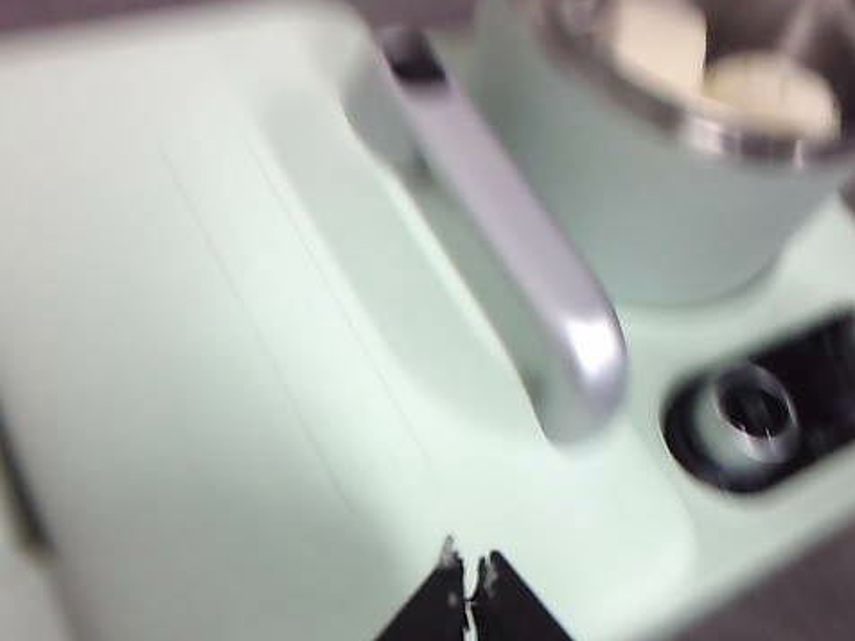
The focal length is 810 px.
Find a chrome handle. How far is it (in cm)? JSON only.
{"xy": [550, 311], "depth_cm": 22.4}
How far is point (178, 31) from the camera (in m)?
0.297
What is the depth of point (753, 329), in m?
0.328
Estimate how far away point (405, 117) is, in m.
0.253
